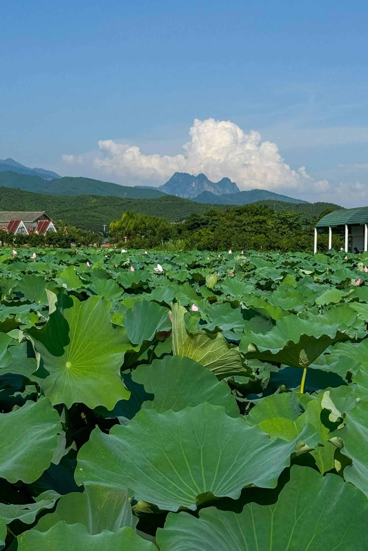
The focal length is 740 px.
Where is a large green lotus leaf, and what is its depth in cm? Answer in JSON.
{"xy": [186, 456], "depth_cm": 162.4}
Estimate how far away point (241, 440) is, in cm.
162.4
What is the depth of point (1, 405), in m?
1.630
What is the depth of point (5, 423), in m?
1.626
